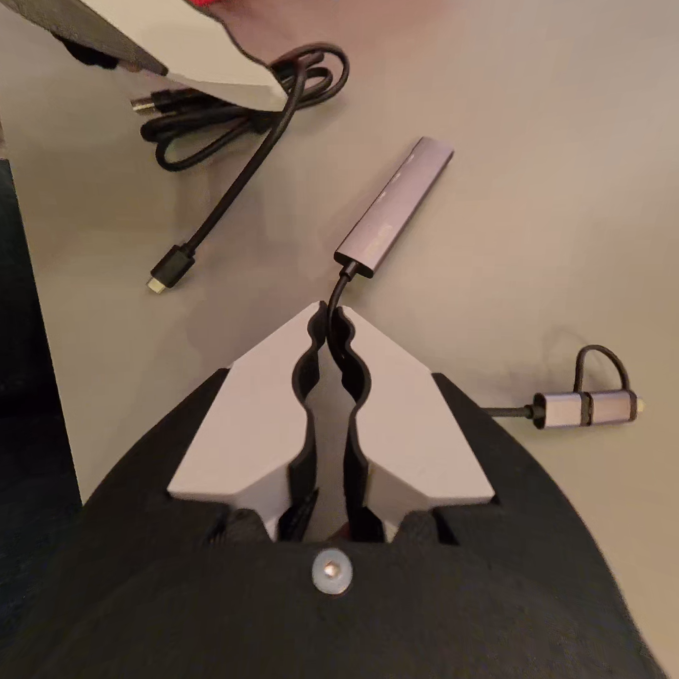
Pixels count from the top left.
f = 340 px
front-most of the point at (x=167, y=32), the grey double connector at (x=588, y=410): The point at (x=167, y=32).
camera range to the point at (x=400, y=313): 17.9 cm.
the point at (x=334, y=169) camera range: 20.4 cm.
the point at (x=343, y=430) or the point at (x=522, y=474) in front: The point at (x=522, y=474).
camera depth of the point at (x=560, y=435): 16.4 cm.
the point at (x=282, y=115) distance from lens: 16.1 cm.
straight-line distance the point at (x=400, y=313) to the grey double connector at (x=588, y=410): 10.0 cm.
